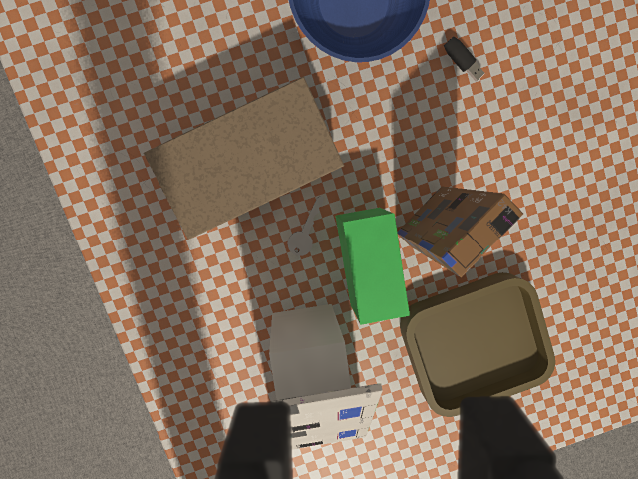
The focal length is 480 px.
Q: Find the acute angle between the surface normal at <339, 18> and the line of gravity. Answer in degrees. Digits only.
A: 0
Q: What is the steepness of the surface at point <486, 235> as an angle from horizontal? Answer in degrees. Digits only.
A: 0
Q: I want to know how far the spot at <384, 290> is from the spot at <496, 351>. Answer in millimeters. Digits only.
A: 133
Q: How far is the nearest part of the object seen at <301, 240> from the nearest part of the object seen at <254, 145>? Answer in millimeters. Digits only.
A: 16
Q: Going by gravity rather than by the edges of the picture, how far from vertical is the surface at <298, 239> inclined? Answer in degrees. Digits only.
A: 90
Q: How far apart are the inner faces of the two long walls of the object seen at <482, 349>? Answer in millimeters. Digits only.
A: 83
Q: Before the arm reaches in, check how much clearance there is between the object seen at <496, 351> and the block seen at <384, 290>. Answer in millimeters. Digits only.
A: 16
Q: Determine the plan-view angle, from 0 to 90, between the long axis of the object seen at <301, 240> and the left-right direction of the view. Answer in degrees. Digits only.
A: 74
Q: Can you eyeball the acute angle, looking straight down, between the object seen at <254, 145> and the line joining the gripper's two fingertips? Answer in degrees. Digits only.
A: 24
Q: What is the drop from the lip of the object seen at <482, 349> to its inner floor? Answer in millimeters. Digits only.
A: 16
